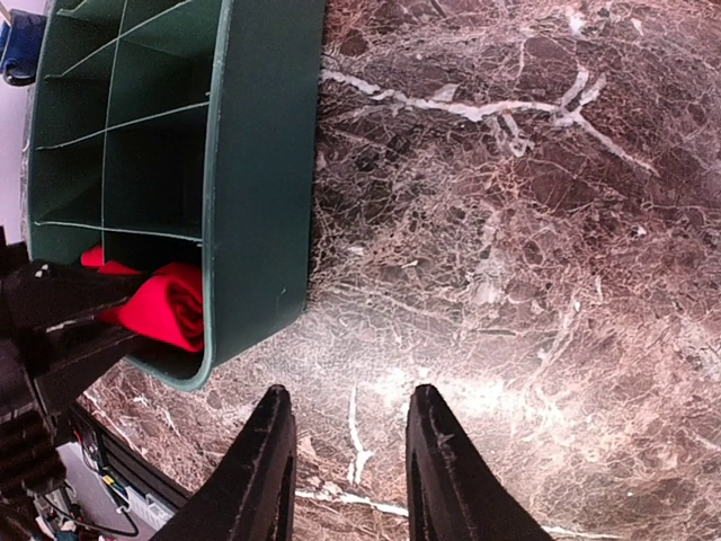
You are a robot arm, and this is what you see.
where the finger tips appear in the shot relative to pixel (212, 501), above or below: Above.
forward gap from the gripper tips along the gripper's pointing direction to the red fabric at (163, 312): 6.0 centimeters.
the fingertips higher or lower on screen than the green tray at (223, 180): Lower.
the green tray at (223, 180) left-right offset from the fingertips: 4.8 centimeters left.
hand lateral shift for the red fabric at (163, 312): 7.8 centimeters left.
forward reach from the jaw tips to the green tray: 7.8 centimeters.
